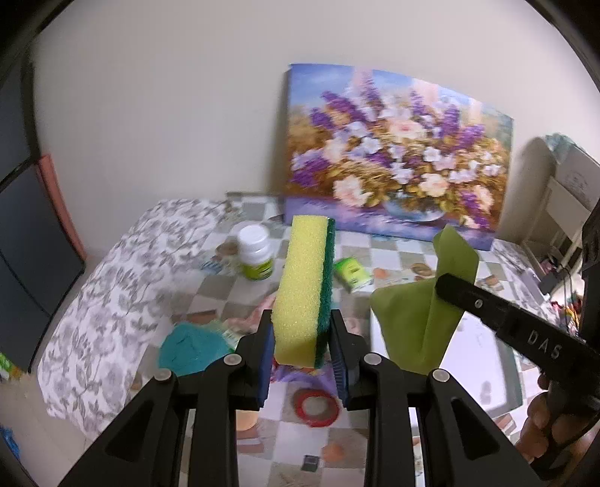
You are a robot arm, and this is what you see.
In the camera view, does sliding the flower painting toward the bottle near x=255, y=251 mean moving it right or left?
left
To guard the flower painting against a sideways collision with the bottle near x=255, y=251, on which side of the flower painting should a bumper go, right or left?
left
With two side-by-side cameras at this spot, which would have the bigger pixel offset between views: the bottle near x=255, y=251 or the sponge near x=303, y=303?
the sponge
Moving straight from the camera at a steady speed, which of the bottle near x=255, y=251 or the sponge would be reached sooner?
the sponge
